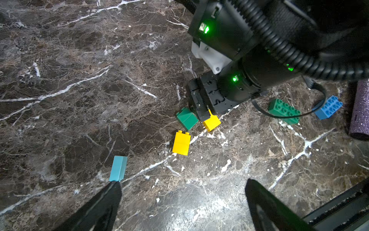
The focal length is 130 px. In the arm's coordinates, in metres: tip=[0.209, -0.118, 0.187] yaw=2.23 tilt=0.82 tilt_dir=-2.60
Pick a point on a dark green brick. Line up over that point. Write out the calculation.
Dark green brick: pixel (283, 108)
Spot straight below the gripper: (170, 170)
Offset right in the picture ≈ 0.265 m
Offset up in the picture ≈ 0.125 m
Picture right, in the arm's axes = (cos(yaw), sin(yaw)) = (cos(2.23), sin(2.23)) = (-0.612, 0.790)
Picture up, in the arm's axes = (-sin(yaw), cos(yaw)) = (-0.790, -0.612)
Move = offset right × picture right + offset up × picture up = 0.265 × (-0.612, 0.790) + 0.125 × (-0.790, -0.612) = (-0.261, 0.133) m
New position = tip + move = (0.209, -0.118) + (-0.261, 0.133) = (-0.052, 0.015) m
Length of the move = √((-0.261)² + 0.133²) = 0.293 m
Lined up before the move (within 0.02 m)? 0.293 ≥ 0.02, so no
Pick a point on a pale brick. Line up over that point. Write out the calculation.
Pale brick: pixel (118, 168)
Spot straight below the gripper: (170, 170)
Offset right in the picture ≈ -0.091 m
Offset up in the picture ≈ 0.007 m
Picture right, in the arm's axes = (cos(yaw), sin(yaw)) = (cos(2.23), sin(2.23)) = (-0.612, 0.790)
Picture up, in the arm's axes = (-sin(yaw), cos(yaw)) = (-0.790, -0.612)
Move = offset right × picture right + offset up × picture up = -0.091 × (-0.612, 0.790) + 0.007 × (-0.790, -0.612) = (0.050, -0.076) m
New position = tip + move = (0.209, -0.118) + (0.050, -0.076) = (0.259, -0.194) m
Length of the move = √(0.050² + (-0.076)²) = 0.091 m
Lined up before the move (within 0.02 m)? 0.091 ≥ 0.02, so no
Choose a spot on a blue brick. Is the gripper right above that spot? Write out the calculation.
Blue brick: pixel (328, 107)
Spot straight below the gripper: (170, 170)
Offset right in the picture ≈ 0.396 m
Offset up in the picture ≈ 0.134 m
Picture right, in the arm's axes = (cos(yaw), sin(yaw)) = (cos(2.23), sin(2.23)) = (-0.612, 0.790)
Picture up, in the arm's axes = (-sin(yaw), cos(yaw)) = (-0.790, -0.612)
Move = offset right × picture right + offset up × picture up = 0.396 × (-0.612, 0.790) + 0.134 × (-0.790, -0.612) = (-0.348, 0.231) m
New position = tip + move = (0.209, -0.118) + (-0.348, 0.231) = (-0.139, 0.113) m
Length of the move = √((-0.348)² + 0.231²) = 0.418 m
Lined up (within 0.02 m)? 0.418 ≥ 0.02, so no
